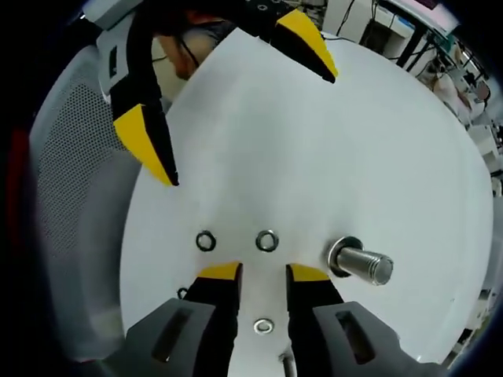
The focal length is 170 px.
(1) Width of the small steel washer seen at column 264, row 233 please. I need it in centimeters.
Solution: 1.9 centimeters
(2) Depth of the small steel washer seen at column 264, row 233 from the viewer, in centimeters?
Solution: 13.9 centimeters
